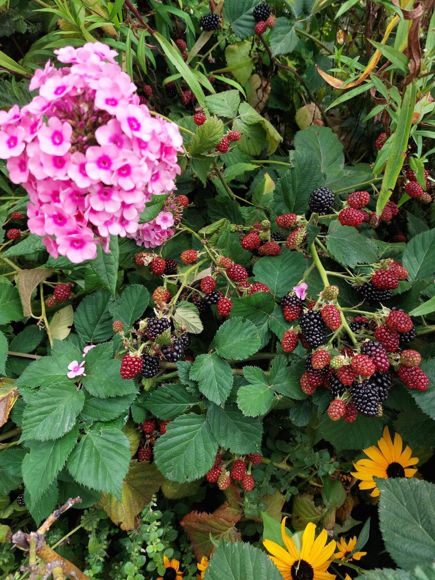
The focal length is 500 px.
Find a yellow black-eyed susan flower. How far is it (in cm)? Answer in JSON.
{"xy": [384, 462], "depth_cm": 35.8}
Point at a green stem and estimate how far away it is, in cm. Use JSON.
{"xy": [227, 186], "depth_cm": 39.1}
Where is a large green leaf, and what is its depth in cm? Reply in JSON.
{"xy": [45, 462], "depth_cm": 30.2}
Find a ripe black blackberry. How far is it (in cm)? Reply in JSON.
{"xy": [371, 293], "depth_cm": 30.9}
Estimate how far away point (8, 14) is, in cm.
40.5
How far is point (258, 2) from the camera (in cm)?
39.8
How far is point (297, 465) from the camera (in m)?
0.369
